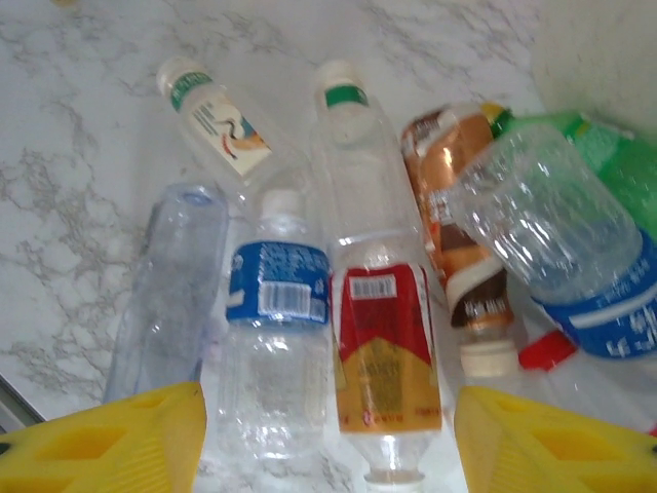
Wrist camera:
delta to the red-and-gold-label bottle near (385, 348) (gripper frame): 0.028 metres right, then 0.064 metres down, then 0.102 metres forward
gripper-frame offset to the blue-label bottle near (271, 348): 0.033 metres left, then 0.068 metres down, then 0.107 metres forward
